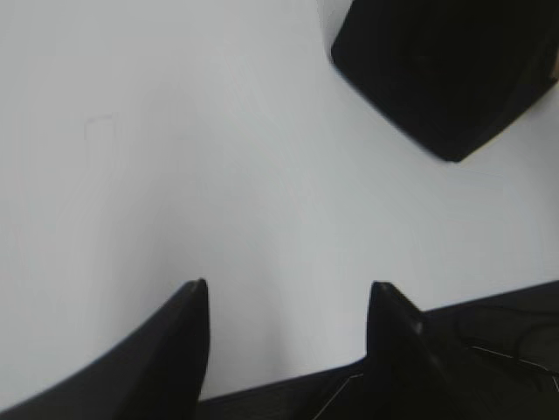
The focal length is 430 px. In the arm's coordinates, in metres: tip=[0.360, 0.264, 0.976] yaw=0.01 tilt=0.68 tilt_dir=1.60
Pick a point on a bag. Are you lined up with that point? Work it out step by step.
Bag: at (445, 70)
Spot straight below the gripper: (289, 330)
Gap right in the picture ~ 0.109 m
Gap up in the picture ~ 0.174 m
Picture right, in the arm's axes = (cos(yaw), sin(yaw)) = (cos(0.01), sin(0.01)) = (1.000, 0.010)
Picture up, in the arm's axes = (-sin(yaw), cos(yaw)) = (-0.010, 1.000)
Move = gap right * picture right + gap up * picture up = 0.109 * (1.000, 0.010) + 0.174 * (-0.010, 1.000) = (0.107, 0.175) m
New position = tip + move = (0.360, 0.264) + (0.107, 0.175) = (0.467, 0.439) m
Distance to move = sqrt(0.107**2 + 0.175**2) = 0.205 m
Lined up (within 0.02 m)? 0.205 >= 0.02, so no
